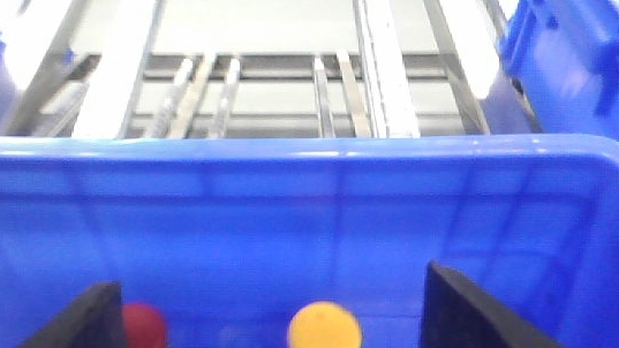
Input: In the wrist camera image, what side-to-side and up-down translation aligns the tool tip with the red button at pixel x=145, y=330?
[a] right 6.4cm, up 11.9cm [b] right 6.4cm, down 11.9cm [c] left 6.4cm, down 11.9cm [d] left 6.4cm, up 11.9cm
Output: c
Input: Can you tell me the distance from the gripper's fingers to the blue box at pixel x=568, y=42?
[a] 19.3cm [b] 41.2cm [c] 87.8cm
Output: b
Input: How should the jaws travel relative to themselves to get to the yellow button at pixel x=325, y=337?
[a] right 3.1cm, down 11.7cm, forward 14.5cm [b] left 3.1cm, down 11.7cm, forward 14.5cm [c] left 3.1cm, up 11.7cm, forward 14.5cm [d] right 3.1cm, up 11.7cm, forward 14.5cm
Output: a
Input: How much approach distance remains between the fingertips and the red button at pixel x=145, y=330?
[a] 32.0cm [b] 15.5cm
Output: b
